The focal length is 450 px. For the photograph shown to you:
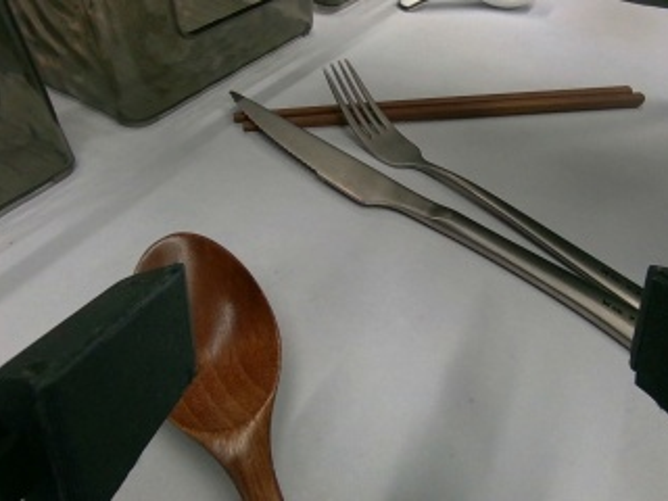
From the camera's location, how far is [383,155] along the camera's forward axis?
8.54 inches

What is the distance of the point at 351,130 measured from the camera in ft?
0.758

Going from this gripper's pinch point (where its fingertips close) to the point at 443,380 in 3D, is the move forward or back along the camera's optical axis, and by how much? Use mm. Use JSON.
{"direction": "forward", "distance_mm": 33}

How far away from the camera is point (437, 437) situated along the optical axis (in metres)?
0.133

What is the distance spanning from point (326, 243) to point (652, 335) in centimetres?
12.3

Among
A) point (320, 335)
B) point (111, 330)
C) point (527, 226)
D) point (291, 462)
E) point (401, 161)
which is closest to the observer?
point (111, 330)

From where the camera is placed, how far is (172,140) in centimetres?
21.5

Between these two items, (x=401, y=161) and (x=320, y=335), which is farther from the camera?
(x=401, y=161)

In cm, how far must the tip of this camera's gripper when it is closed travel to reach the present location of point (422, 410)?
5.0

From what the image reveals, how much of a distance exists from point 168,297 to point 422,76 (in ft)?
0.804

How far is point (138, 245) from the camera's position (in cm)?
17.4

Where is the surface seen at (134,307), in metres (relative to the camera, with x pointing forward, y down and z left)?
(0.070, 0.009, 0.030)

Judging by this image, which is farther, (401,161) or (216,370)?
(401,161)

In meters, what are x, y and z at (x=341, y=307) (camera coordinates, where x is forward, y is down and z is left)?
(0.162, 0.020, -0.003)

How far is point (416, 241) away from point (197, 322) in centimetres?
9.1

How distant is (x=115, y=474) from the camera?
6.5 centimetres

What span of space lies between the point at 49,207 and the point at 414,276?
14.3 centimetres

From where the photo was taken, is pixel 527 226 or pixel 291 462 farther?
pixel 527 226

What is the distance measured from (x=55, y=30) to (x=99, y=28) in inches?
1.14

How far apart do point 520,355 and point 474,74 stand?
0.202 m

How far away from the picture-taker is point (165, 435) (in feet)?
0.426

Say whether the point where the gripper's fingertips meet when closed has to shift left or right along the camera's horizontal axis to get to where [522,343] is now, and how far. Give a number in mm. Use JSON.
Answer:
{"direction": "right", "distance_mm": 48}

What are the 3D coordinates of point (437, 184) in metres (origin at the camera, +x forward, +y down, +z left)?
(0.209, -0.031, -0.049)

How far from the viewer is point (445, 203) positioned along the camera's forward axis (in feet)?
0.658

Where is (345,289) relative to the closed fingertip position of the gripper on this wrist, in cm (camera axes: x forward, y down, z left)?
(5.5, 0.7, 1.5)

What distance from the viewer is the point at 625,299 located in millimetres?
167

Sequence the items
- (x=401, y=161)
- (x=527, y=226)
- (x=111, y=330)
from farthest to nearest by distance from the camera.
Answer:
(x=401, y=161), (x=527, y=226), (x=111, y=330)
